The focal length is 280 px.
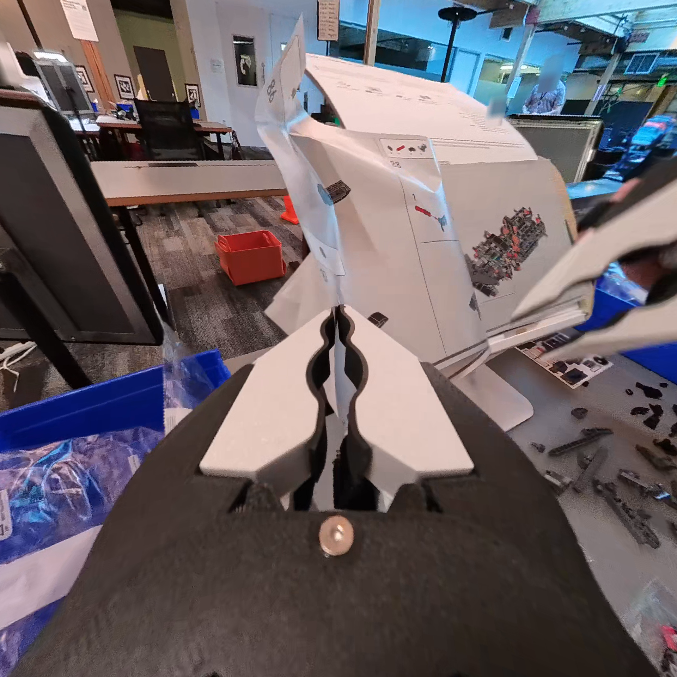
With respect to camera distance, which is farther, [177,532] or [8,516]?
[8,516]

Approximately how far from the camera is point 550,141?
0.769 m

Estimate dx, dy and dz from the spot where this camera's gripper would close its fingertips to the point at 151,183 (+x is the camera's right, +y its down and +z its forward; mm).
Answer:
(-864, -703, 1163)

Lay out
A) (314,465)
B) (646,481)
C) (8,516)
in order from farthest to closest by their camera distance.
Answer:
1. (646,481)
2. (8,516)
3. (314,465)

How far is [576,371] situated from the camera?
53.8cm

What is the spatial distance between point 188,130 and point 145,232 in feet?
3.551

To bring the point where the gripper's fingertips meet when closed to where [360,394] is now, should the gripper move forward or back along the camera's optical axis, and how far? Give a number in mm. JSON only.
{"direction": "back", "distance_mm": 69}

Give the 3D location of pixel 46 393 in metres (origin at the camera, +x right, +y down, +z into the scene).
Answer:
(-1.323, 0.249, 1.288)

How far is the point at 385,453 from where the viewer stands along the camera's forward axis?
0.218ft

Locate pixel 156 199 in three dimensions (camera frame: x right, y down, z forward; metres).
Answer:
(-0.762, -0.583, 1.188)

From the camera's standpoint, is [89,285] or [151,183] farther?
[151,183]

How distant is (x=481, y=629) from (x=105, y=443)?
15.08 inches

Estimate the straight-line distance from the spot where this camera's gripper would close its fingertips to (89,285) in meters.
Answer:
0.419

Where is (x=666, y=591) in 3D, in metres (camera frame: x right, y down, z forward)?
(0.336, 0.259, 0.291)

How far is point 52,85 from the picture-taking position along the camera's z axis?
2104mm

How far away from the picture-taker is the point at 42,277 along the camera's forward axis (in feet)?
1.235

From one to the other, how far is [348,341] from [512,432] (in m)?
0.432

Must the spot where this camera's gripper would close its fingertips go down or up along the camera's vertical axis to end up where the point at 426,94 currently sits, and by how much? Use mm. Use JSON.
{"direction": "up", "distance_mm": 314}

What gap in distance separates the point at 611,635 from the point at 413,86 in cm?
52.6

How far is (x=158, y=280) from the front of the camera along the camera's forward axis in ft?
6.875

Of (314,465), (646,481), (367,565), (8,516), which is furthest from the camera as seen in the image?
(646,481)

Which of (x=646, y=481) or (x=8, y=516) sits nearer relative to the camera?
(x=8, y=516)

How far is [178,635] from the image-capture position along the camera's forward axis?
0.039 m

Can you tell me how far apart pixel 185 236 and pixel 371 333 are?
3163mm

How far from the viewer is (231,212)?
3.348 m

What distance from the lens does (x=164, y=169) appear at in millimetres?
1524

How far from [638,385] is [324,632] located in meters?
0.729
